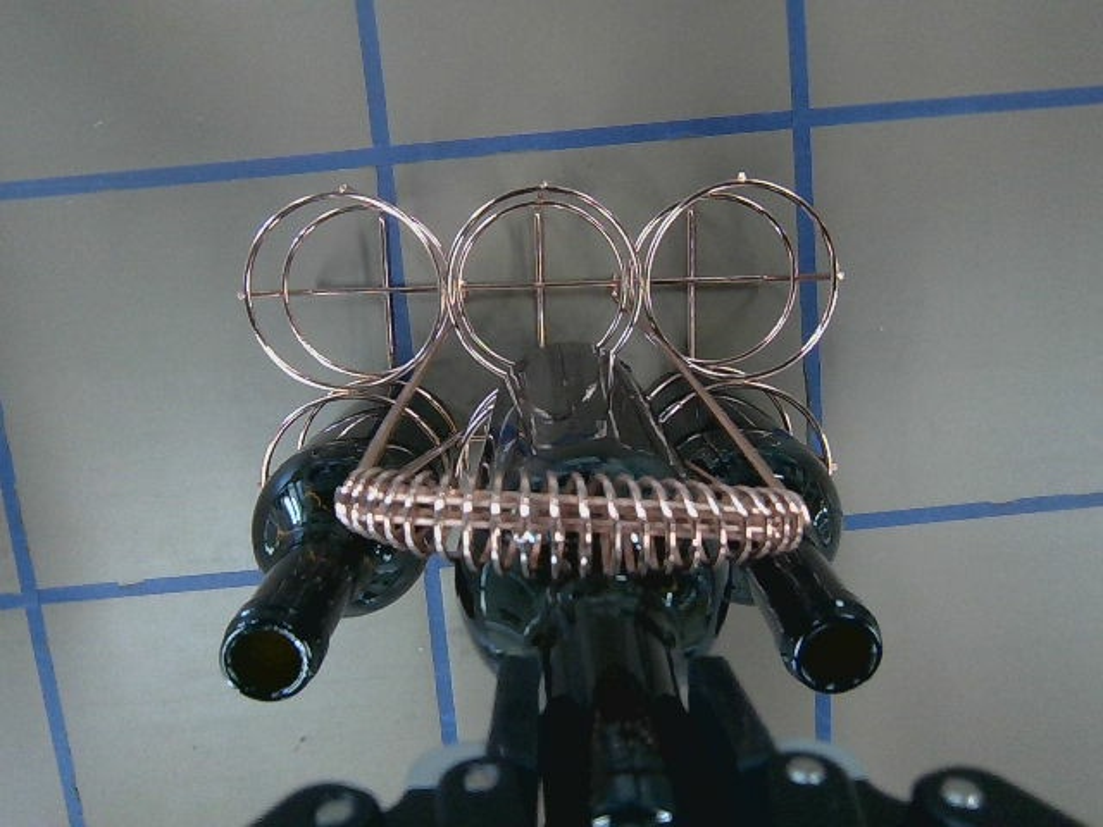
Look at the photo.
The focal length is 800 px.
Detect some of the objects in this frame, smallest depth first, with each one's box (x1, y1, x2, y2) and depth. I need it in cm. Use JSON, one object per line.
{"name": "dark glass bottle", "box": [665, 395, 882, 693], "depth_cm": 22.6}
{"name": "dark glass bottle", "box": [221, 410, 431, 701], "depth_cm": 24.9}

